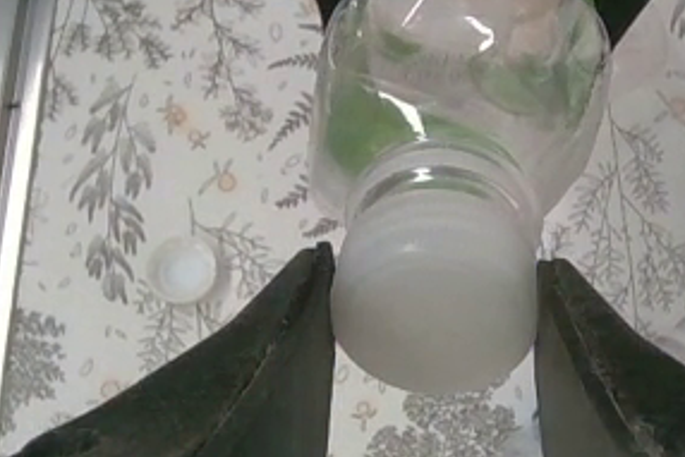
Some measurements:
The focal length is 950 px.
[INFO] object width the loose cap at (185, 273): 1.2 inches
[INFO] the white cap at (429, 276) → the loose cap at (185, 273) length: 12.2 inches
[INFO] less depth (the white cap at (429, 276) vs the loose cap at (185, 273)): The white cap
